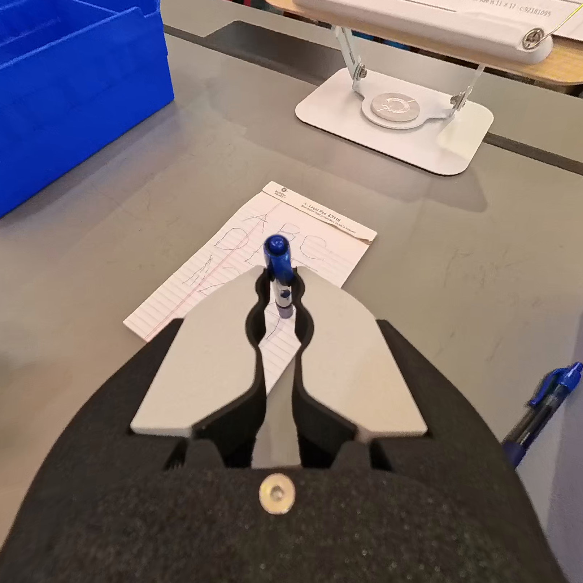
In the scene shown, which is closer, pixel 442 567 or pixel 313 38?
pixel 442 567

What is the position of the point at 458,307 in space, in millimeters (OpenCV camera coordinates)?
(141, 13, 252)

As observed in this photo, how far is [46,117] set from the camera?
271 millimetres

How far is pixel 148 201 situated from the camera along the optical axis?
0.300 metres

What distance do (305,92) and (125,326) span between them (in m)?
0.396

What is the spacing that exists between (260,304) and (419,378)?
5.3 centimetres

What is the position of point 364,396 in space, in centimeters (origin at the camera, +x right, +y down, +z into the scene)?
(1.7, 2.5, 7.1)

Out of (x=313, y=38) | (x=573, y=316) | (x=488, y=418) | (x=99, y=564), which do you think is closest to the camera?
(x=99, y=564)

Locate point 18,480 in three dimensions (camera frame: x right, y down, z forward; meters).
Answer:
(-0.172, 0.119, 0.176)

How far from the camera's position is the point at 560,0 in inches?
8.13

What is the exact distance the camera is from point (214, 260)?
26.3cm

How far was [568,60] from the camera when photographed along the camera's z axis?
21.9 cm

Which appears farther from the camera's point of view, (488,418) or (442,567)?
(488,418)

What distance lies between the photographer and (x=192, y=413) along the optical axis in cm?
6.5

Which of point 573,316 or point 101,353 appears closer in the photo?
point 101,353

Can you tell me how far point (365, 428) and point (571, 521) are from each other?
0.219 meters

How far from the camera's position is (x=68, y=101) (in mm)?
281

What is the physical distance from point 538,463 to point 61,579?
0.258m

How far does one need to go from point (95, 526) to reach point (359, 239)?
10.56 inches

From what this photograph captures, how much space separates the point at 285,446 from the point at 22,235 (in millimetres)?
310

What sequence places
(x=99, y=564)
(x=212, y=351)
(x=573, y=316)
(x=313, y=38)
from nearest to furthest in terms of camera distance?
(x=99, y=564) → (x=212, y=351) → (x=573, y=316) → (x=313, y=38)

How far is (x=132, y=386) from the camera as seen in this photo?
0.070m

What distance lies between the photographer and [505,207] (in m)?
0.313
